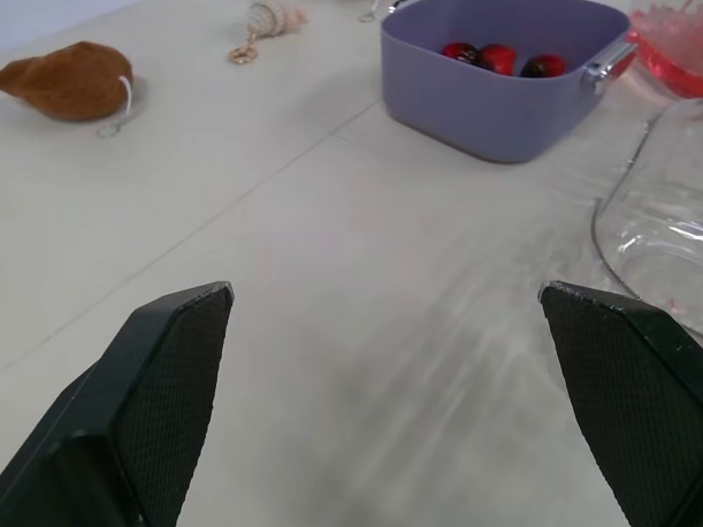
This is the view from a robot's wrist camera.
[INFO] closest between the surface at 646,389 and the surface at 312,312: the surface at 646,389
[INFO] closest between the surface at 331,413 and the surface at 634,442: the surface at 634,442
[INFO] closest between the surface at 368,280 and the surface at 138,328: the surface at 138,328
